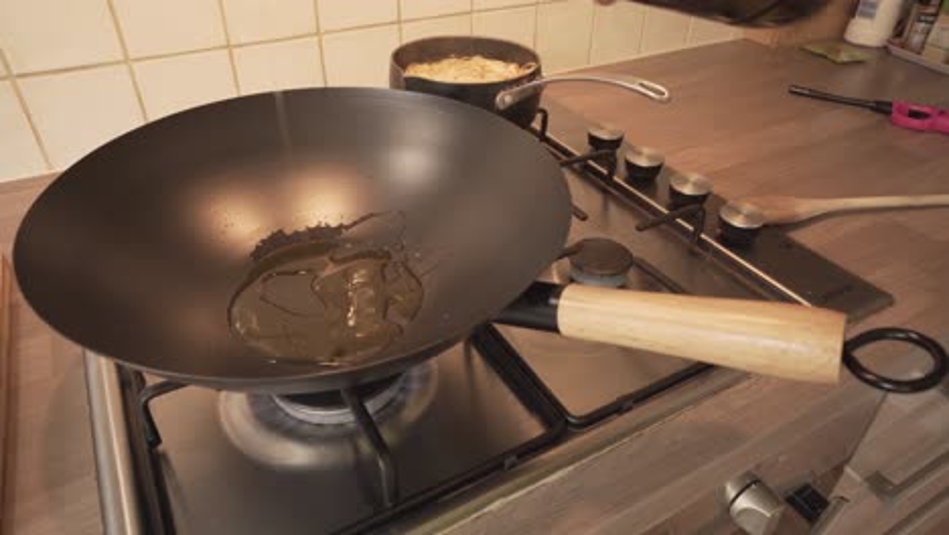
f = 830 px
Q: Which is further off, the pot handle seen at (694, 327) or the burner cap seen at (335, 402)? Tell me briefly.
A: The burner cap is further.
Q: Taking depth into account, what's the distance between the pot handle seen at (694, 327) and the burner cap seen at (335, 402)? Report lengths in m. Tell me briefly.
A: About 0.220m, straight-line.
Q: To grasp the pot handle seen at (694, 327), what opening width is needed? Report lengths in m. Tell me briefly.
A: Just about 0.030m.
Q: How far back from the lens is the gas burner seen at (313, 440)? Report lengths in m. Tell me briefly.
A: 0.503m or so.
